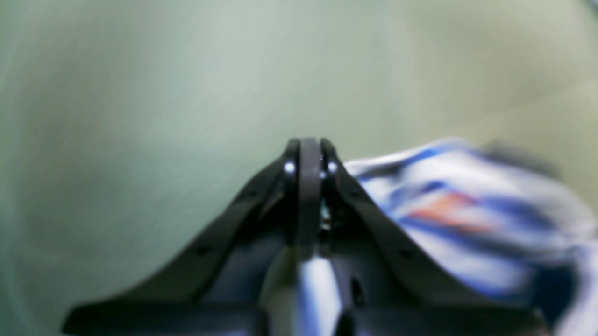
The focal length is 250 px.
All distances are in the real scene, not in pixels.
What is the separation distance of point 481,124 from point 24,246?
267mm

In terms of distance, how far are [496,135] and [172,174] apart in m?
0.212

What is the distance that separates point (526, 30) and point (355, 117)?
0.192 m

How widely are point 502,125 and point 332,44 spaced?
135 millimetres

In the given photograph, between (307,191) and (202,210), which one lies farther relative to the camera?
(202,210)

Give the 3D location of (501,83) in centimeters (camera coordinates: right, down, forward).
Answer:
(15.1, -6.7, 19.3)

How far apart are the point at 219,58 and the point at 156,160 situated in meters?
0.070

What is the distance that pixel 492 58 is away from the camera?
0.198 meters

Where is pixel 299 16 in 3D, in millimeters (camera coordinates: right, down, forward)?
(-3, -104, 169)

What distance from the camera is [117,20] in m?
0.142

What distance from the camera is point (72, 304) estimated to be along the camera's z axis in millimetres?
107

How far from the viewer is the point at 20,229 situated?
0.110 metres

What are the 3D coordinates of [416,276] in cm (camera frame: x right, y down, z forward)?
(2.5, 2.4, 5.6)

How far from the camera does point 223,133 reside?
0.458 feet

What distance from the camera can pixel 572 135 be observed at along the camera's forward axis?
0.629 ft

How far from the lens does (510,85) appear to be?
19.4cm

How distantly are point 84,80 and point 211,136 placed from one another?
7.1 centimetres

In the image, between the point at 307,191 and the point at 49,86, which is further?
the point at 49,86

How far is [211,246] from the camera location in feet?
0.206

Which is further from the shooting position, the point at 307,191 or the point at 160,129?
the point at 160,129

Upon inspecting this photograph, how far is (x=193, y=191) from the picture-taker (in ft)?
0.422
